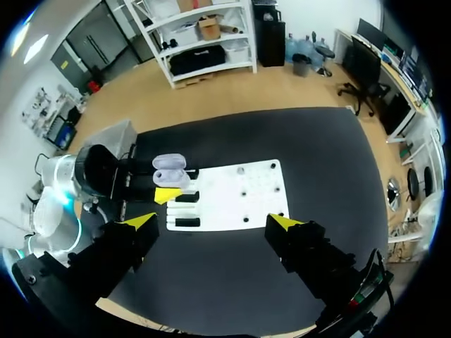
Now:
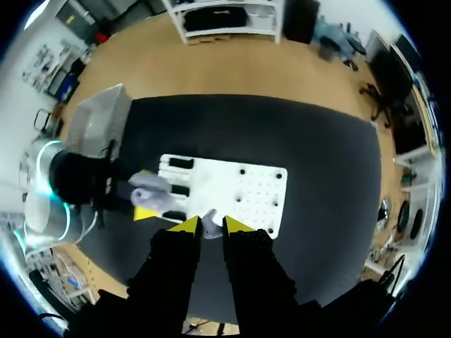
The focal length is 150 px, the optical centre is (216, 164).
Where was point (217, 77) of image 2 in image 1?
[207, 114]
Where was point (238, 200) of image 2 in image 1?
[244, 194]
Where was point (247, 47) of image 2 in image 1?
[229, 82]
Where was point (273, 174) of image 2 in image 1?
[268, 166]
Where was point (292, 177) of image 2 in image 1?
[286, 165]
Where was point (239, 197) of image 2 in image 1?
[244, 192]
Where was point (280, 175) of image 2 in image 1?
[274, 165]
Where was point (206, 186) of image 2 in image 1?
[213, 190]
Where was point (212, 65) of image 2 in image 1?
[201, 104]
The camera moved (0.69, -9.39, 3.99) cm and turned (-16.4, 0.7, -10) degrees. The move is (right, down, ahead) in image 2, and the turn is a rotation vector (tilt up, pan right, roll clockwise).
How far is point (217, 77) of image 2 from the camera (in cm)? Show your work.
Same point in image 1: (207, 114)
Lens distortion: too large to triangulate
Depth by eye ≈ 124.9 cm
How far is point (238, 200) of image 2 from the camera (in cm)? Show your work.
Same point in image 1: (244, 194)
Lens distortion: small
Corrected for the turn = (244, 194) rotated by (16.4, -0.7, 10) degrees = (240, 155)
Shift in y = 155 − 200 = -45 px
Pixels from centre = 155 − 164 = -9 px
Depth = (focal length × move down − pixels from centre × move ahead) ÷ shift = (150 × (-9.39) − (-9) × 3.99) ÷ (-45) = (-1408.5 − (-35.91)) ÷ (-45) = -1372.59 ÷ (-45) = 30.5 cm
